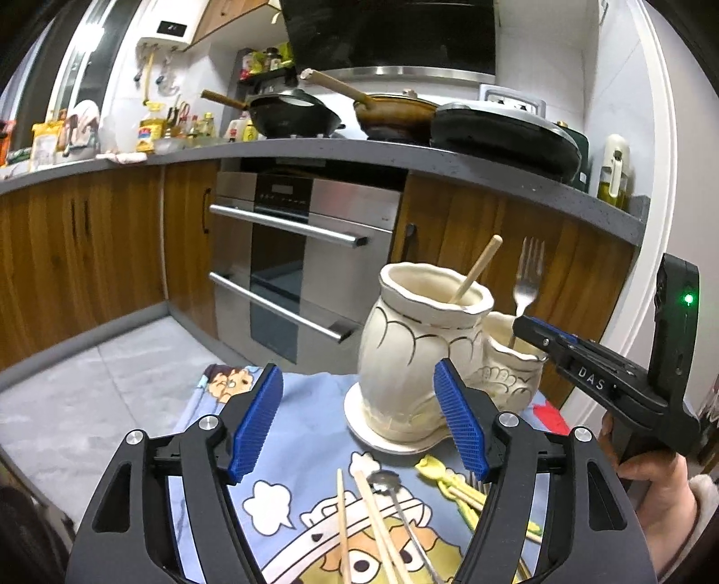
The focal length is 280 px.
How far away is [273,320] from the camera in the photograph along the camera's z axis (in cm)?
73.5

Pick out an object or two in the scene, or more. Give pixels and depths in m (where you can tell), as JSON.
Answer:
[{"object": "smaller pot", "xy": [517, 364], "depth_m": 0.185}, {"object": "slim metal spoon", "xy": [392, 490], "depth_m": 0.177}, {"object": "taller pot", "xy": [418, 355], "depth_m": 0.170}, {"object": "cartoon-printed cloth", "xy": [288, 503], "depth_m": 0.157}, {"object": "pale wooden stick", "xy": [477, 270]}, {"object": "fork", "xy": [528, 274], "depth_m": 0.238}]

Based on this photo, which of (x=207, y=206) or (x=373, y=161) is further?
(x=207, y=206)

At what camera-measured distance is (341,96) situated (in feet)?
3.280

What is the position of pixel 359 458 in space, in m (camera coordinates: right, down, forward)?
(0.000, 0.140, 0.211)

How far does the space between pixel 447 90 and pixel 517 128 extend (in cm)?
75.3

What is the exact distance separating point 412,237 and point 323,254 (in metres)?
0.205

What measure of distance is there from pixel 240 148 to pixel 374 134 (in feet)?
1.213

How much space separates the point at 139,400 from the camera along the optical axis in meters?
0.673

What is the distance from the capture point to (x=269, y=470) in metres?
0.178

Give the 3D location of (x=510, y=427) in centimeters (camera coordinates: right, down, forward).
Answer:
(4.7, 4.0, 7.0)

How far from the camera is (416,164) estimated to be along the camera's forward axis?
0.417 meters

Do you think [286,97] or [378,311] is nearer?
[378,311]

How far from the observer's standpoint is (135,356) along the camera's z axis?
0.851 metres

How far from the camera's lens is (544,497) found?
0.543ft

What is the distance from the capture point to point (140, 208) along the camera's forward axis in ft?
2.777

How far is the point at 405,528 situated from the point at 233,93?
1.854 meters

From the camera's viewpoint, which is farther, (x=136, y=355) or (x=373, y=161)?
(x=136, y=355)
